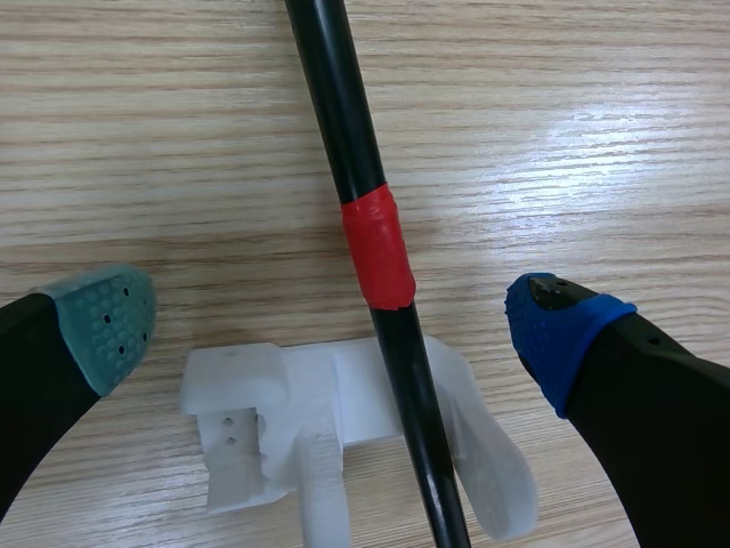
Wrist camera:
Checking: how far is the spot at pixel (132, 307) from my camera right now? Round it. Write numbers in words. Ten centimetres.
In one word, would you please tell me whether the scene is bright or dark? Bright
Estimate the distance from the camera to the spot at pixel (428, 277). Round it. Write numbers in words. Fifteen centimetres.
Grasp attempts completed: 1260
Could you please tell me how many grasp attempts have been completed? 1260 grasp attempts have been completed.
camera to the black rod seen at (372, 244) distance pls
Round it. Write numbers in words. Ten centimetres.
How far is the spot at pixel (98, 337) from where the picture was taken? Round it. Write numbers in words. Nine centimetres.
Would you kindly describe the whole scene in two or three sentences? The view looks down on a light wood-grain surface with a glossy patch of reflected light on the right. A slim black rod with a red wrapping runs from the top to the bottom, passing over an irregular white part. Black gripper fingers reach in from both sides, the left one with a teal tip cover and the right one with a blue one.
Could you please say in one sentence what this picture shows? A black rod with a red band around it lies across a white plastic-looking part on a wood-grain surface, between two dark gripper fingers with coloured tips.
